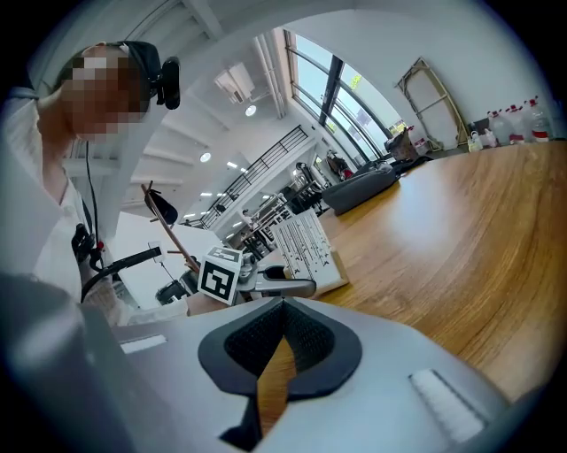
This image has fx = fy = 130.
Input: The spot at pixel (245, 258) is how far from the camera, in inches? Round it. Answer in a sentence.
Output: Seen from the camera, the spot at pixel (245, 258) lies at a depth of 10 inches.
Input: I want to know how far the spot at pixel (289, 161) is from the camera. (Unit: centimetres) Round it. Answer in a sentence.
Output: From where the picture was taken, the spot at pixel (289, 161) is about 551 centimetres away.
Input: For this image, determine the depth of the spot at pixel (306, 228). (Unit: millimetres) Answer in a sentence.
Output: The distance between the lens and the spot at pixel (306, 228) is 244 millimetres.
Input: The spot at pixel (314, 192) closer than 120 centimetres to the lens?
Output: No.
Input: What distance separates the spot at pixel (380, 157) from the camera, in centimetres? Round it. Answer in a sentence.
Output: The distance from the camera to the spot at pixel (380, 157) is 326 centimetres.
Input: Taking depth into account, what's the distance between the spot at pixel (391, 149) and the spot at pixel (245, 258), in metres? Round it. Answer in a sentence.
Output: The spot at pixel (245, 258) lies at a distance from the spot at pixel (391, 149) of about 3.40 metres.
